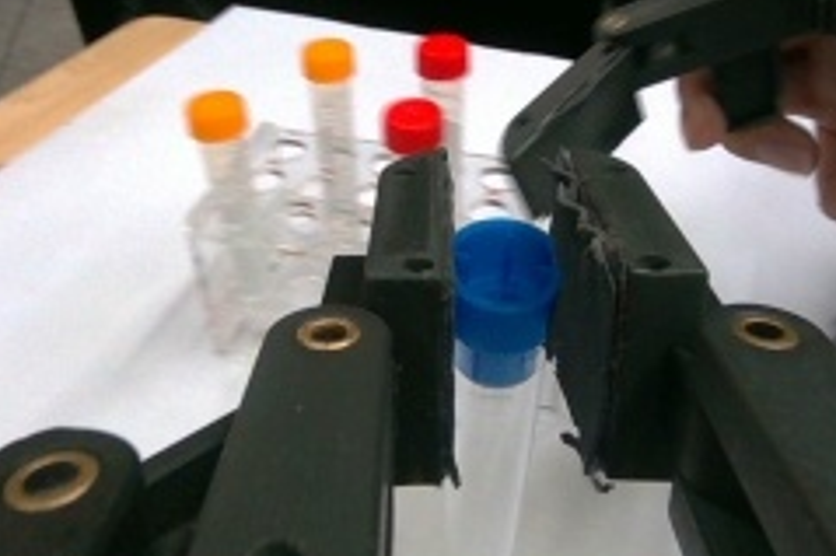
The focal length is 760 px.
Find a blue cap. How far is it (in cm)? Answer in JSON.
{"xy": [505, 250], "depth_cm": 9.6}
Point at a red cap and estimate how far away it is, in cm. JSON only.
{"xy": [411, 117], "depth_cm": 25.2}
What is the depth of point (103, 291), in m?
0.37
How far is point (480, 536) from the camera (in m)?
0.12
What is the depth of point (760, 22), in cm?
18.2
